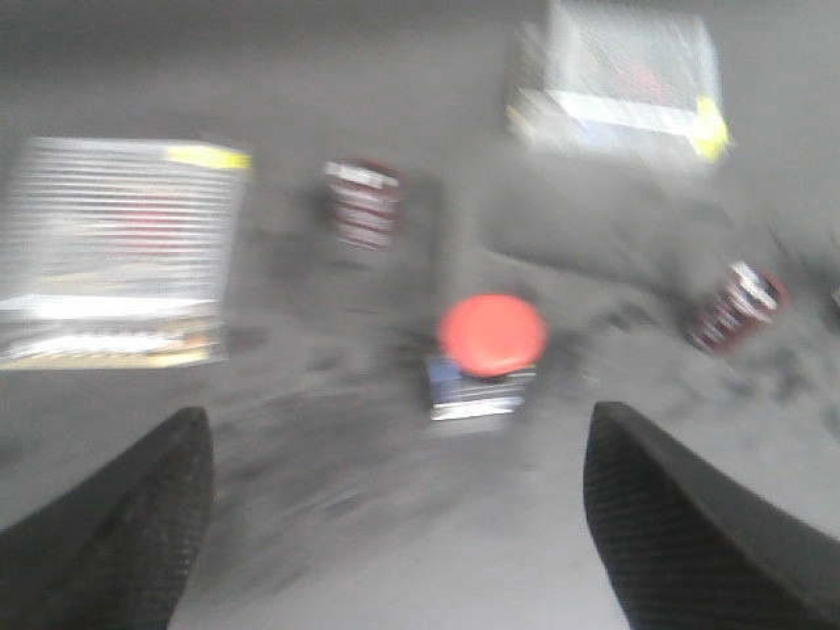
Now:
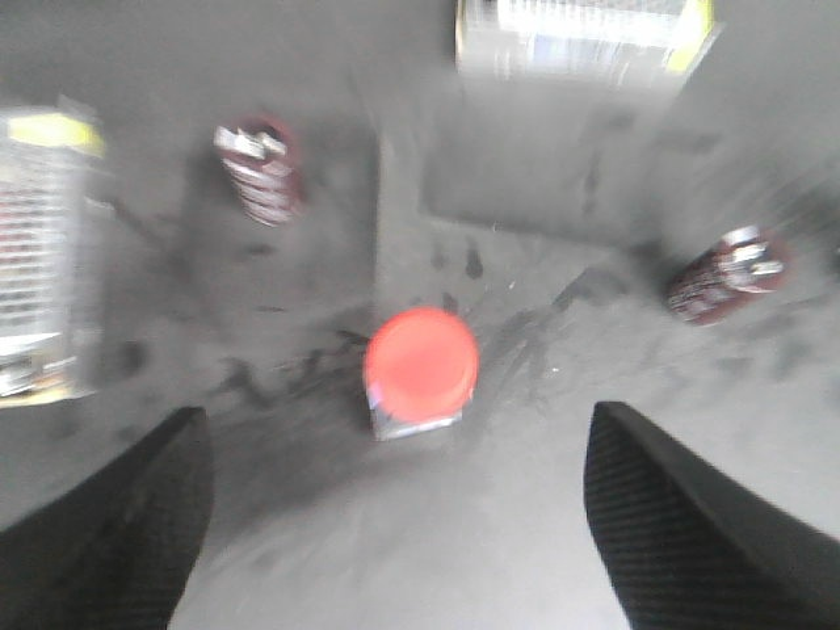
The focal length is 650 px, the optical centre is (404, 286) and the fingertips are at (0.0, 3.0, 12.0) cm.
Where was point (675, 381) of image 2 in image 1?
[692, 396]
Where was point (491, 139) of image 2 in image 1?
[547, 198]
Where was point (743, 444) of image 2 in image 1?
[749, 453]
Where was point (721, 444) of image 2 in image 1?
[730, 451]
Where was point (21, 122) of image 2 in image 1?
[180, 149]
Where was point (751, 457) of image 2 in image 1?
[756, 464]
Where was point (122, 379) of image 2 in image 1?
[236, 354]
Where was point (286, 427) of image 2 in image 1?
[365, 402]
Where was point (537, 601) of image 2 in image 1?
[567, 564]
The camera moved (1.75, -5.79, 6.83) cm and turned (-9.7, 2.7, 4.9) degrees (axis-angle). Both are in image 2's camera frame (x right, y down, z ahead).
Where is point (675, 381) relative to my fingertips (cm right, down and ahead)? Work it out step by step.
In image 1: (692, 396)
Lens distortion: small
Without the rotation = (692, 396) rotated by (9.7, -2.7, -4.9) degrees = (657, 261)
Shift in y = 261 - 381 = -120 px
Pixels from centre = 261 - 286 = -25 px
Depth = (focal length * move down - pixels from centre * move ahead) / shift = (650 * (-5.79) - (-25) * 6.83) / (-120) = (-3763.5 - (-170.75)) / (-120) = -3592.75 / (-120) = 29.9 cm
Right of the camera = (x - centre x) * depth / focal length = (675 - 404) * 29.9 / 650 = 12.5 cm
Down from the camera = (y - centre y) * depth / focal length = (381 - 286) * 29.9 / 650 = 4.4 cm
From the fingertips = (right, down, depth) - fingertips = (12.5, 4.4, 29.9) - (0.0, 3.0, 12.0) = (12.5, 1.4, 17.9) cm
Would closing now pinch that exact spot? no
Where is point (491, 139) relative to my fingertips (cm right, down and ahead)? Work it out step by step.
In image 1: (547, 198)
Lens distortion: small
Without the rotation = (547, 198) rotated by (9.7, -2.7, -4.9) degrees = (507, 72)
Shift in y = 72 - 139 = -67 px
Pixels from centre = 72 - 286 = -214 px
Depth = (focal length * move down - pixels from centre * move ahead) / shift = (650 * (-5.79) - (-214) * 6.83) / (-67) = (-3763.5 - (-1461.62)) / (-67) = -2301.88 / (-67) = 34.4 cm
Right of the camera = (x - centre x) * depth / focal length = (491 - 404) * 34.4 / 650 = 4.6 cm
Down from the camera = (y - centre y) * depth / focal length = (139 - 286) * 34.4 / 650 = -7.8 cm
From the fingertips = (right, down, depth) - fingertips = (4.6, -7.8, 34.4) - (0.0, 3.0, 12.0) = (4.6, -10.8, 22.4) cm
Would closing now pinch that exact spot? no
